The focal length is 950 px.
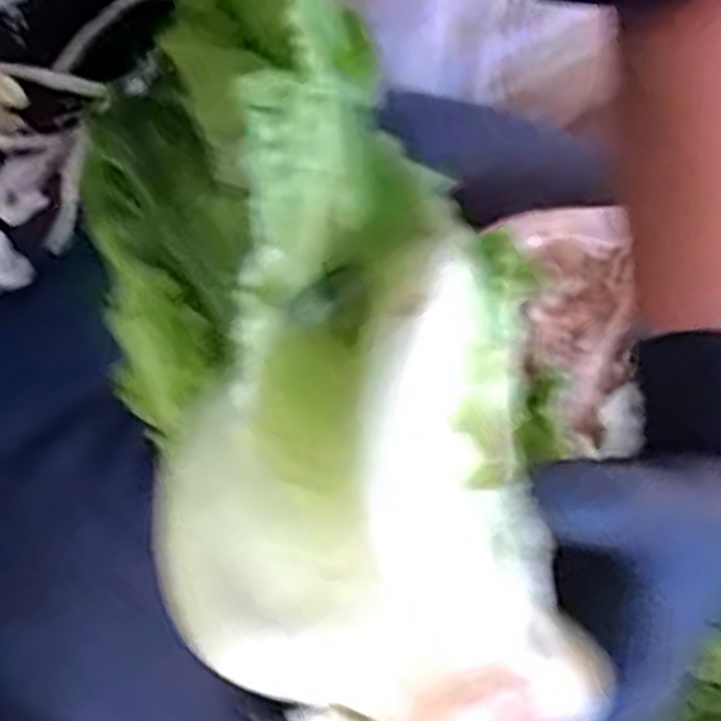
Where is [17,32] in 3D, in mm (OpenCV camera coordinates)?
(-93, -89, 259)

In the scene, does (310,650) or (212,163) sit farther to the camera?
(212,163)

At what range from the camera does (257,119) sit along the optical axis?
20.1 centimetres

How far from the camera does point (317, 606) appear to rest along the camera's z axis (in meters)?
0.191

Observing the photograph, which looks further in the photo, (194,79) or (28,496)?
(28,496)

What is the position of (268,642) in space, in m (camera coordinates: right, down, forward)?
(-0.019, 0.058, 0.191)

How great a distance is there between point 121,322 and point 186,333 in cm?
2.6

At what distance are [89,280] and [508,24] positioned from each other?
449 millimetres

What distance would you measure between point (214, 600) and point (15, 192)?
219mm

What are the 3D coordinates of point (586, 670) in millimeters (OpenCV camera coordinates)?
(47, 65, 196)

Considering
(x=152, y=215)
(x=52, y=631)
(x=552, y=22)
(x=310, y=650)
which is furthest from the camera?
(x=552, y=22)

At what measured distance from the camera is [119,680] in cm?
45.6

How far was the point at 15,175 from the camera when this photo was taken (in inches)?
13.99

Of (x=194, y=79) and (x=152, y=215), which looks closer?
(x=194, y=79)

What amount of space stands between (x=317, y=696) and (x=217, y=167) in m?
0.137

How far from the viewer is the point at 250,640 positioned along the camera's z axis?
192 mm

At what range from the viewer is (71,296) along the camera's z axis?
0.446 m

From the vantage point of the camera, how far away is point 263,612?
195 mm

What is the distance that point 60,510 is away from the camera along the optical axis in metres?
0.486

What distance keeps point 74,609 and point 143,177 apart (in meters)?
0.270

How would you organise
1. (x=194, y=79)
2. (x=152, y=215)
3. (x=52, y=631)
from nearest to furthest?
1. (x=194, y=79)
2. (x=152, y=215)
3. (x=52, y=631)

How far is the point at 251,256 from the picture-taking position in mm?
204

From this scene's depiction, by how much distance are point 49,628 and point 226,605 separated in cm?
30.0
